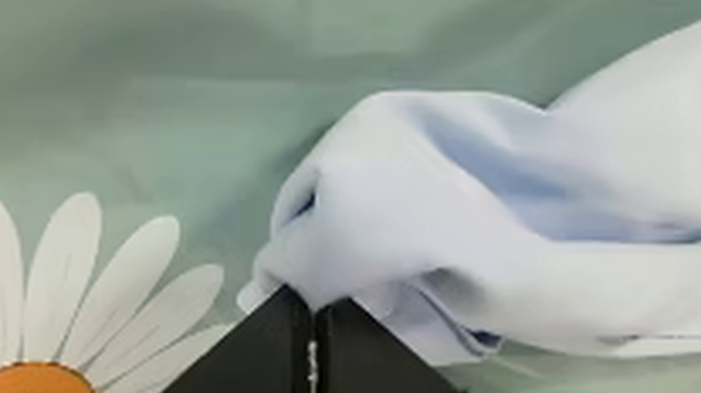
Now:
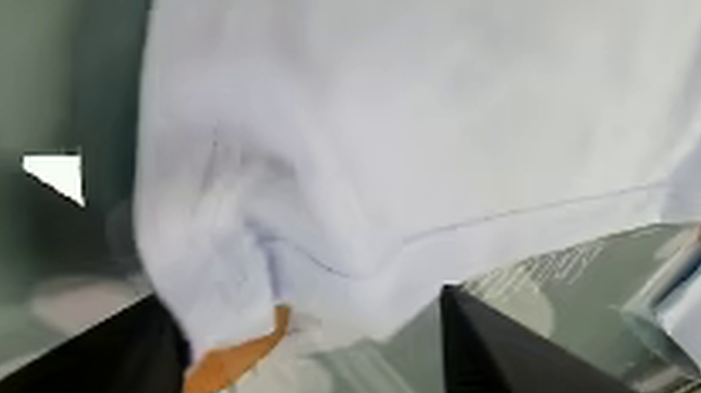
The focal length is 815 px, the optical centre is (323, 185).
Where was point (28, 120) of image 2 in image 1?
out of view
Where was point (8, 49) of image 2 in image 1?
out of view
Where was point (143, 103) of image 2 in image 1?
out of view
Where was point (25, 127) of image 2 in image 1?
out of view
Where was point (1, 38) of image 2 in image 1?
out of view
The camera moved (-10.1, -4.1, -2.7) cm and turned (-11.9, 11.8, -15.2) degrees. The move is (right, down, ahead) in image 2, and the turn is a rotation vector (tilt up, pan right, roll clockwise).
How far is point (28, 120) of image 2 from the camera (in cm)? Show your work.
In image 1: out of view, so can't triangulate
Estimated depth ≈ 13.1 cm
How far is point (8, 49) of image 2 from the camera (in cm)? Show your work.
In image 1: out of view, so can't triangulate
Estimated depth ≈ 12.1 cm
